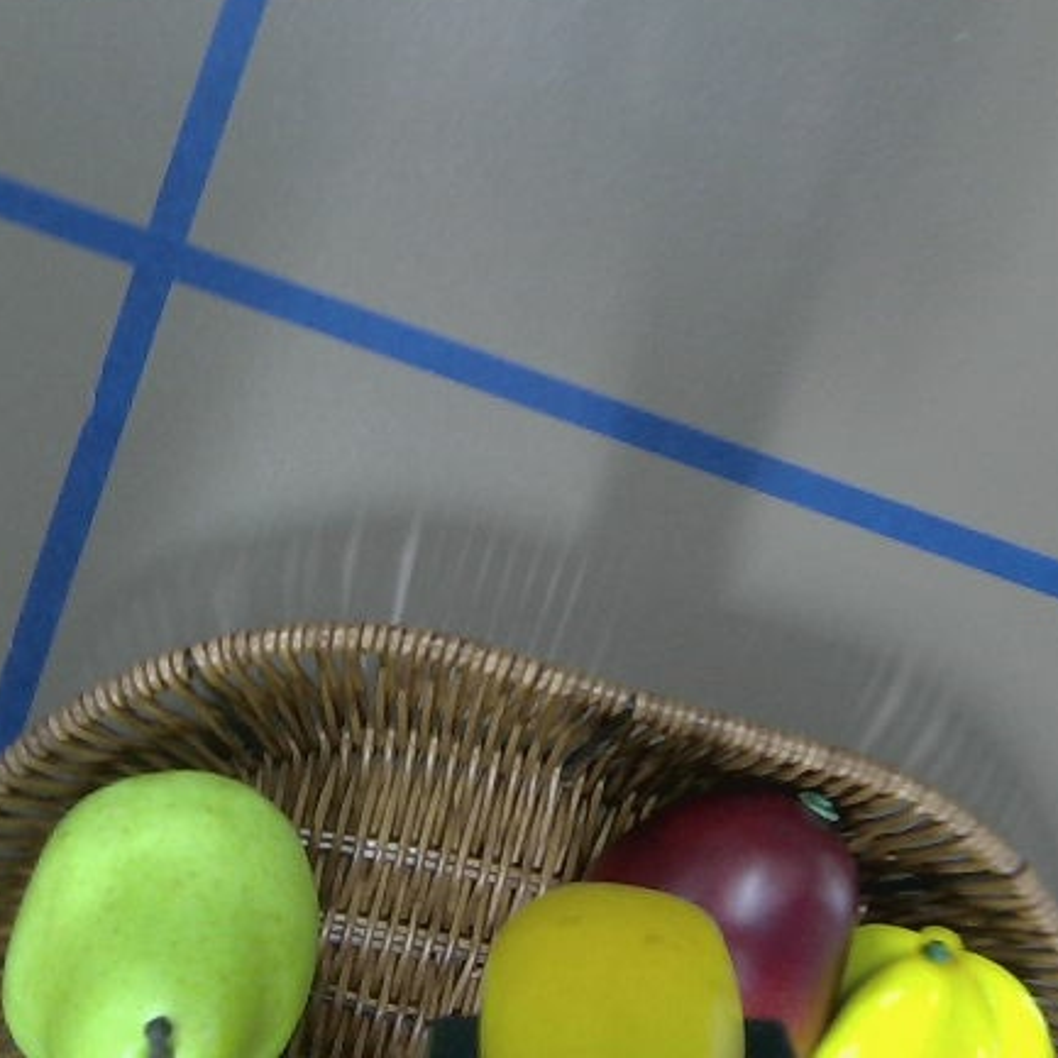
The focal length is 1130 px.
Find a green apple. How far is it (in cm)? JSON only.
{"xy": [162, 941], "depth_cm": 22.7}
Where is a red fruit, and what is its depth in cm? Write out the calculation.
Position in the image: (761, 856)
Edge pixels: (670, 806), (845, 959)
Size in the image = √((845 − 670)² + (959 − 806)²) = 232 px
Physical size ≈ 5.2 cm
Distance from the camera = focal length × physical size / size in the image = 1130 × 5.2 / 232 = 25.3 cm
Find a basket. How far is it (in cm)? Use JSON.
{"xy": [450, 775], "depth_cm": 29.7}
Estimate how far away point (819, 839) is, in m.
0.265
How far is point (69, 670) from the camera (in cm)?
29.8
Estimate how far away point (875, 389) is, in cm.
30.2
